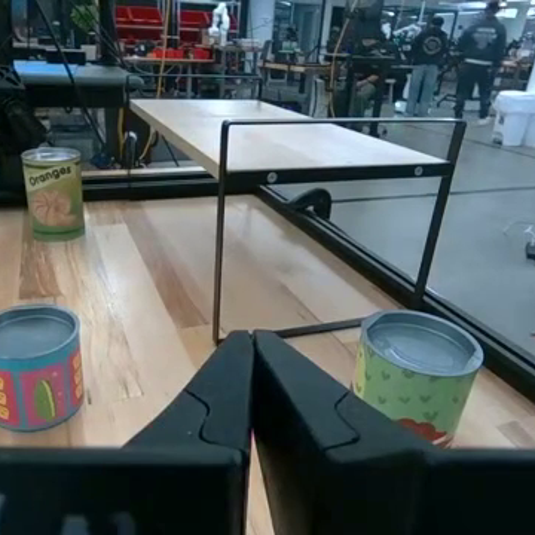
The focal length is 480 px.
### Which is in closer range of the fingertips, the pink-blue can at (x=30, y=364) or the green can at (x=416, y=373)?
the green can

